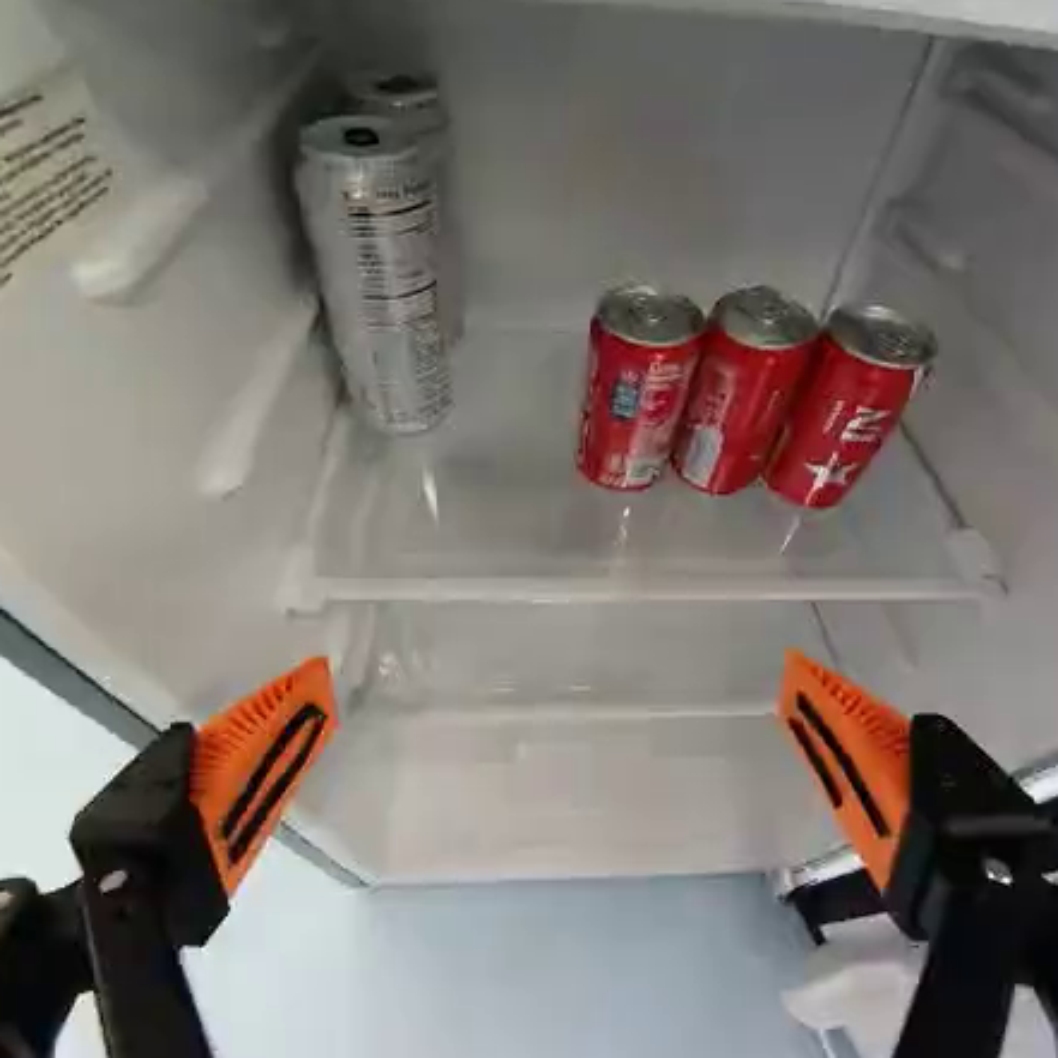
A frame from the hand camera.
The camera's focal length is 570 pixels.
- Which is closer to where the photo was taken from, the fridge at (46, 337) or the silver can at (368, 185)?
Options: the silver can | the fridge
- the fridge
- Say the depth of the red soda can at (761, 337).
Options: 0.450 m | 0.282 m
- 0.282 m
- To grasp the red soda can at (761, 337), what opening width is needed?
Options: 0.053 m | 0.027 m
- 0.053 m
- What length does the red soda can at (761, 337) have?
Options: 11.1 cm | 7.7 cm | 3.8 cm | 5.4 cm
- 11.1 cm
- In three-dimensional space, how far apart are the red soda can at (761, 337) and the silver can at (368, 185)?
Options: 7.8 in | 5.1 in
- 7.8 in
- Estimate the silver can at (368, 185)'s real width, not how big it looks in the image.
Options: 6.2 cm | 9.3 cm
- 6.2 cm
